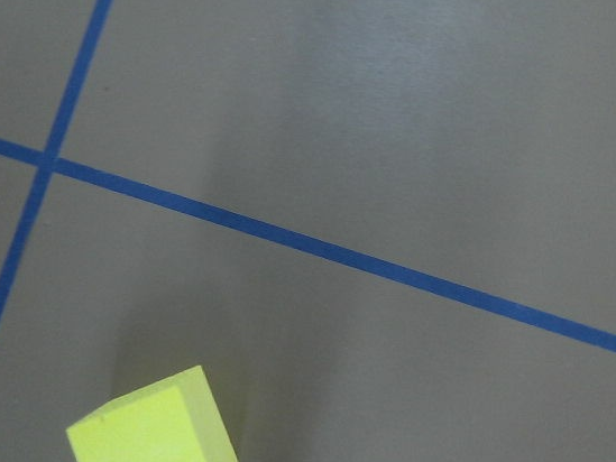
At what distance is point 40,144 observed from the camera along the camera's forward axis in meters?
0.320

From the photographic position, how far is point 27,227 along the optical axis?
1.026 feet

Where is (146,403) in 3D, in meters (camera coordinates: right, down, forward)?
(-0.072, 0.076, 0.228)

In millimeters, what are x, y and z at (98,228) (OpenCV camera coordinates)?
(-128, -2, 312)

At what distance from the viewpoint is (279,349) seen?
0.982ft

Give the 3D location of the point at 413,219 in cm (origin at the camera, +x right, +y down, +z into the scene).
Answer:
(6.3, -0.7, 30.9)

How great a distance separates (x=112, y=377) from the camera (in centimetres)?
29.9

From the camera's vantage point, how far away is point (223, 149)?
317 mm

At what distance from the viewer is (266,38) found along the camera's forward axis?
32.7 cm

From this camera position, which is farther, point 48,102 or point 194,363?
point 48,102

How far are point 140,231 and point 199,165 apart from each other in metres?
0.054

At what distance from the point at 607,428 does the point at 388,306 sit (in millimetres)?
137

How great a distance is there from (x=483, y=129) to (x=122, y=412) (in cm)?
25.2

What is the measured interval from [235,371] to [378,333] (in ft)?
0.281

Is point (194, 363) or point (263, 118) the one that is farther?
point (263, 118)

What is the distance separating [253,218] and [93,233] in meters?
0.098

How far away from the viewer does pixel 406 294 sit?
30.3 cm

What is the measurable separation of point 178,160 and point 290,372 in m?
0.144

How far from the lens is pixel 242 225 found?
1.018 feet

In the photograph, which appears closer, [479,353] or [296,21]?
[479,353]

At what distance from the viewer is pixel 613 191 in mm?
310
